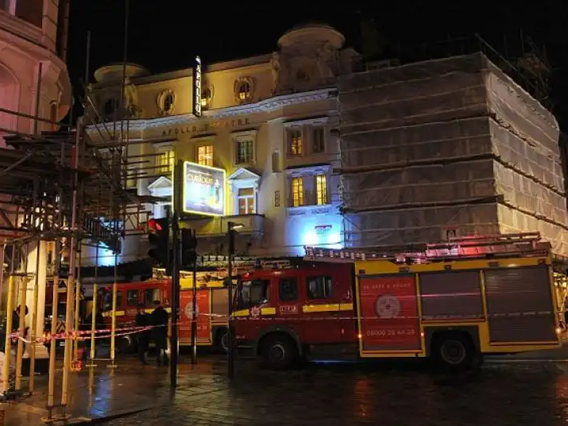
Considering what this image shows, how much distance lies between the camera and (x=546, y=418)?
8.28m

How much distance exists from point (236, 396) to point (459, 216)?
52.0ft

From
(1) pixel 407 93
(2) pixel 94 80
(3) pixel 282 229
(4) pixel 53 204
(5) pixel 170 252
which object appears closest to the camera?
(4) pixel 53 204

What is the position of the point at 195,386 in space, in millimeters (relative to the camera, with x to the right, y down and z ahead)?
(-1908, 3755, 12121)

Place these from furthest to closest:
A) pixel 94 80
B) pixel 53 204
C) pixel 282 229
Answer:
pixel 94 80
pixel 282 229
pixel 53 204

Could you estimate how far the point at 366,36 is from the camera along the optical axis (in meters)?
33.5

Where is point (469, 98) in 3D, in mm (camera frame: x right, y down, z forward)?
(8174, -5070, 24768)

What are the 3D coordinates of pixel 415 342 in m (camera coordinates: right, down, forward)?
(3.23, 3.18, 13.80)

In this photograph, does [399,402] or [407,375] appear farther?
[407,375]

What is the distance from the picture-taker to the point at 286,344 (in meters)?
15.1

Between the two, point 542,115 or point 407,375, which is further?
point 542,115

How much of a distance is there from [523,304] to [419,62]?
15.8 metres

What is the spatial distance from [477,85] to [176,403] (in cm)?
2001

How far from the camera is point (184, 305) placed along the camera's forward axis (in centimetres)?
2037

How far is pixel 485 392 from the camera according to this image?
1066cm

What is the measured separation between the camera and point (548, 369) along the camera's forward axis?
13702 millimetres

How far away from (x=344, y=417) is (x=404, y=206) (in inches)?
673

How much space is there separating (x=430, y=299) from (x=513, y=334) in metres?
2.03

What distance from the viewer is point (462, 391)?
426 inches

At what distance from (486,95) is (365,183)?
647cm

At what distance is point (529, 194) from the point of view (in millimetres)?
26588

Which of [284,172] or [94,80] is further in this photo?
[94,80]

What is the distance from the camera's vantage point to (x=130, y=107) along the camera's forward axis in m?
34.5
